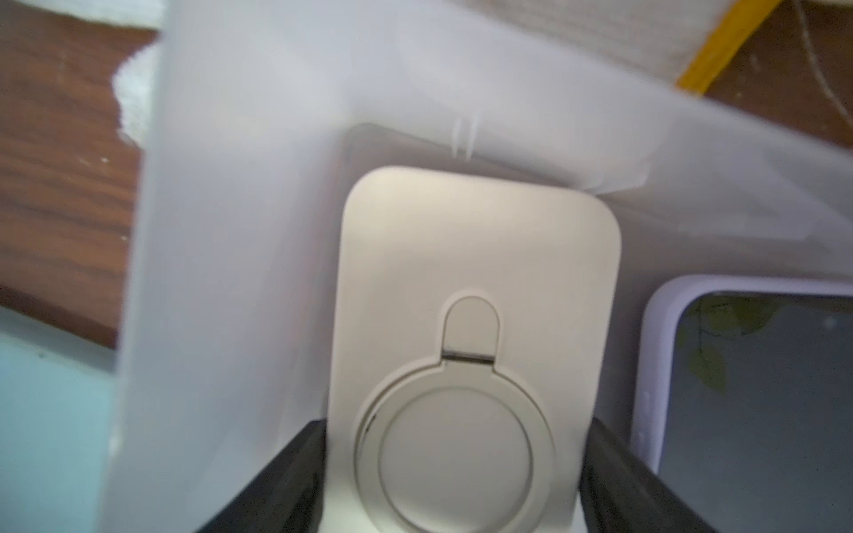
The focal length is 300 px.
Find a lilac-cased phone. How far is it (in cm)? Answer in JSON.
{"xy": [739, 406], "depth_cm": 9.7}
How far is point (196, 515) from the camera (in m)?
0.100
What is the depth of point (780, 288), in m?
0.088
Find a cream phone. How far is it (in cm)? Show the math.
Pixel: (475, 239)
Opposite edges: (332, 347), (600, 368)
Size in pixels = √((600 - 332)² + (368 - 347)²) = 269 px
True size ≈ 6.9 cm
Distance = focal length × true size / size in pixels = 300 × 6.9 / 269 = 7.7 cm
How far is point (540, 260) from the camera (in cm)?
7.5
